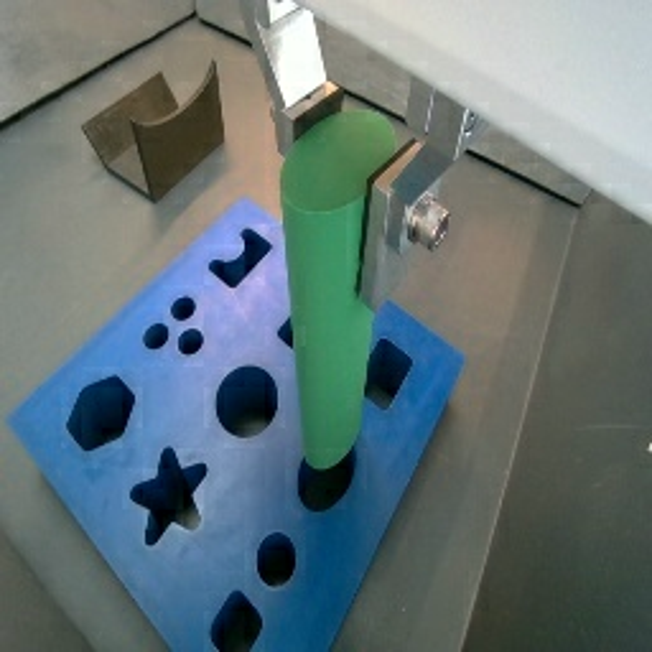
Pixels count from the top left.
Depth comparison of the spot at pixel (487,210) and the spot at pixel (401,393): the farther is the spot at pixel (487,210).
distance from the spot at pixel (541,457) to the spot at pixel (154,192) is roughly 41.6 cm
From the spot at pixel (487,210) to the spot at pixel (207,513) it is 39.4 cm.
The 3D distance between the spot at pixel (197,156) and the spot at pixel (222,131) comes to 4.7 cm.
The depth of the spot at pixel (541,457) is 28.5 cm.
